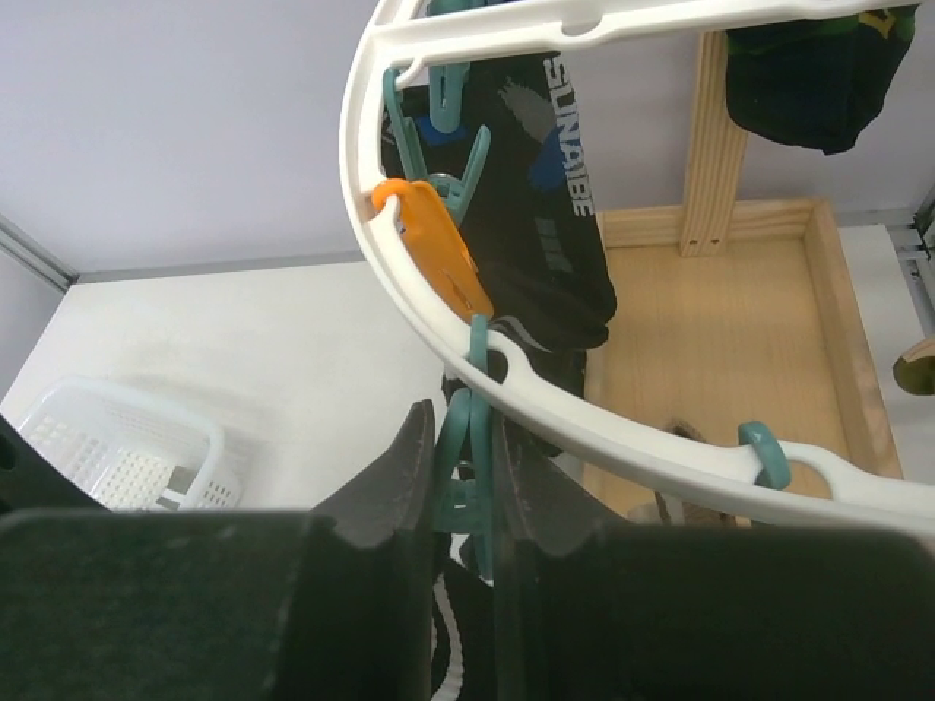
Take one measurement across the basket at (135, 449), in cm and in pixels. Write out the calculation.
Actual span: about 24.1 cm
Opposite edges: (28, 415), (240, 490)
Span in the image = sqrt((240 - 28)^2 + (490 - 415)^2) = 225 px
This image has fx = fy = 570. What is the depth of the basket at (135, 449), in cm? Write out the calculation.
Depth = focal length * actual span / span in the image = 570 * 24.1 / 225 = 61.1 cm
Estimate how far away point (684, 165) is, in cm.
61.1
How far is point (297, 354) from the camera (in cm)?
71.5
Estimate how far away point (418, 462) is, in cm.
10.4
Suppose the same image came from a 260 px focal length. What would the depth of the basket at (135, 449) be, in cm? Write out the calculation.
Depth = focal length * actual span / span in the image = 260 * 24.1 / 225 = 27.8 cm
